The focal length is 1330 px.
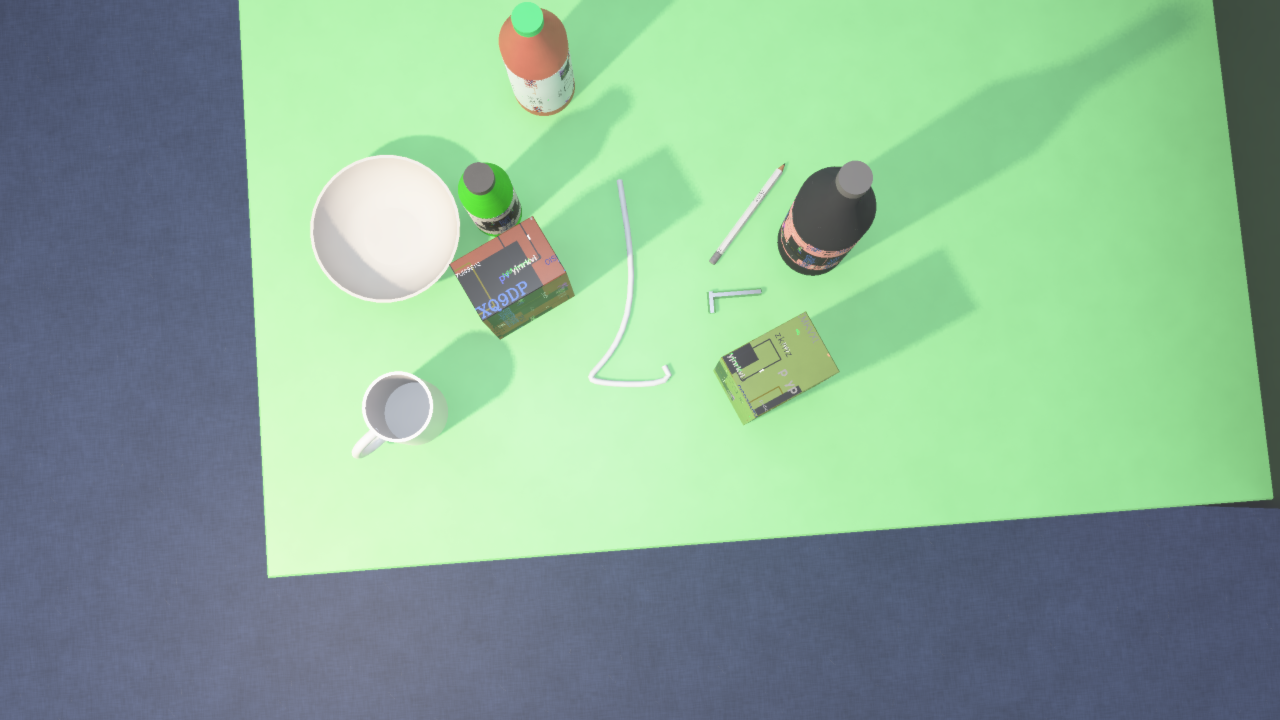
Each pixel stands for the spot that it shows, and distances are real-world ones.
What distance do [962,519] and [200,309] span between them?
1478mm

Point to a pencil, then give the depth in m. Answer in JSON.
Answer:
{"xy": [746, 215], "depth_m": 1.446}

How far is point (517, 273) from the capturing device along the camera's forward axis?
4.219ft

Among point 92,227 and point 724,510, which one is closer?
point 724,510

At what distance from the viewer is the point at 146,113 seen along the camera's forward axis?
238.3 centimetres

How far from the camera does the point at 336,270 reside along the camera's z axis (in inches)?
55.84

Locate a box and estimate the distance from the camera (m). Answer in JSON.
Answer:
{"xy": [775, 368], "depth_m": 1.284}

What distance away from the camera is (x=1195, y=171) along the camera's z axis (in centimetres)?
145.6

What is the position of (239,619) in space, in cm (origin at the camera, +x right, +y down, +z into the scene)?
(-69.2, 44.8, 229.8)

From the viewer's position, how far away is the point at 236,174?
237.2 centimetres

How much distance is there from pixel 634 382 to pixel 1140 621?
1296 millimetres

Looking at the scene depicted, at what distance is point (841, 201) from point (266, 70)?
681 mm

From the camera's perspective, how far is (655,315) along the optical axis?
4.735 feet

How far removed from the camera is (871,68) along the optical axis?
4.818ft

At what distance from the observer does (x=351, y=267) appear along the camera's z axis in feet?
4.707

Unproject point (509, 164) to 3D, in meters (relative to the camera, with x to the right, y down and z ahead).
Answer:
(-0.143, -0.214, 1.460)

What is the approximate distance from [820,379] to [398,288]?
1.531ft

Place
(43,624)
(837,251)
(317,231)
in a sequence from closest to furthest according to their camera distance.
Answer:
(837,251), (317,231), (43,624)
